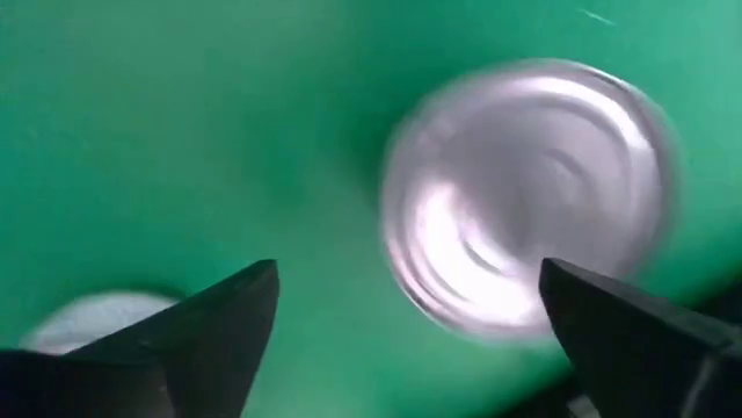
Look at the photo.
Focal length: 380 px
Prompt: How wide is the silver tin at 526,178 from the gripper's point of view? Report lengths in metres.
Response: approximately 0.116 metres

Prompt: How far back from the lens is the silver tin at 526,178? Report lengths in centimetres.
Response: approximately 14.3 centimetres

